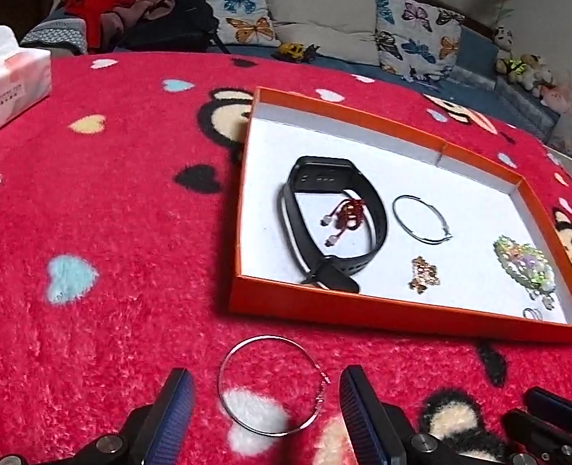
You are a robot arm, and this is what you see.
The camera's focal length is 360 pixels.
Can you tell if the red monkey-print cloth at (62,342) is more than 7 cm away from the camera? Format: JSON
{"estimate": true}

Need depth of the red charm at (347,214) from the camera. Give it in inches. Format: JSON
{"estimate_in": 8.9}

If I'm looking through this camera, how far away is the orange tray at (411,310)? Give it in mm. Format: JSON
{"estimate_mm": 169}

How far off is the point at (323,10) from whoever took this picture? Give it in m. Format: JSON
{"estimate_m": 1.515}

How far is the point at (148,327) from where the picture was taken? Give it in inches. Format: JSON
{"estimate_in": 6.2}

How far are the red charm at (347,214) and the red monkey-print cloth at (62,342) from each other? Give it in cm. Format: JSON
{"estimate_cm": 17.9}

